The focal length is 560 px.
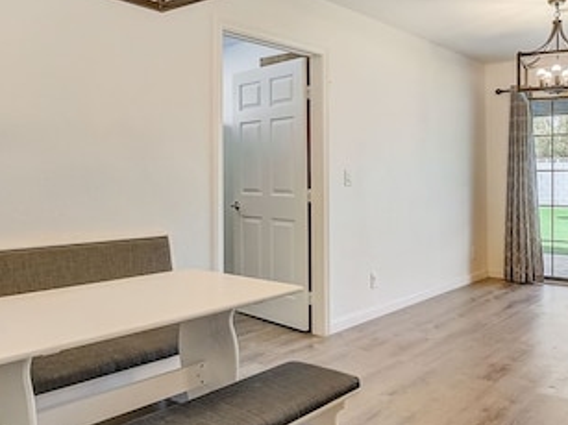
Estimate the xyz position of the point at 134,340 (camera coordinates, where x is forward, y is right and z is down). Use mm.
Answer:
(2623, -663, 572)

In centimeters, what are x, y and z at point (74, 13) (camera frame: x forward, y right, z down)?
(272, -99, -96)

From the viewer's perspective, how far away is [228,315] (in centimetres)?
228

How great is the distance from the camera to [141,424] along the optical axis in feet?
5.59

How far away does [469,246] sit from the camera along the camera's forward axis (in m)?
5.87

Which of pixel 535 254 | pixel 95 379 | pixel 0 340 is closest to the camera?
pixel 0 340

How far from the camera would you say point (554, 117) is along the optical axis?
5.70m

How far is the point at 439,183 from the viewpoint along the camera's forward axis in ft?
17.6

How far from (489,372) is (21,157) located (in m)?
2.74

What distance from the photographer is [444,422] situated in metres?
2.63

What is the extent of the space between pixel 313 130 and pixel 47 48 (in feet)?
6.40

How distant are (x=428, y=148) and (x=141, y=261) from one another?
3203 millimetres

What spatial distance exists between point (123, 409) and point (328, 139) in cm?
242

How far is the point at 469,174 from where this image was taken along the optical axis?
5845 mm

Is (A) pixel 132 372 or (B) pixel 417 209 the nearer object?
(A) pixel 132 372

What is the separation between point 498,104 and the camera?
5.98 meters

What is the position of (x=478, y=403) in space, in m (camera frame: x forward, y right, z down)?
(2.82, 1.00, 0.97)

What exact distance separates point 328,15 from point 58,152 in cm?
224

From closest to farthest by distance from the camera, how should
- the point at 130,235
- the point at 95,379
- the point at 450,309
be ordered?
1. the point at 95,379
2. the point at 130,235
3. the point at 450,309

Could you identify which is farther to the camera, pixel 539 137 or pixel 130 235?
pixel 539 137

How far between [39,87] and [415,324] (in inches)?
121

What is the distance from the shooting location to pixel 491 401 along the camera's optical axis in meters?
2.83
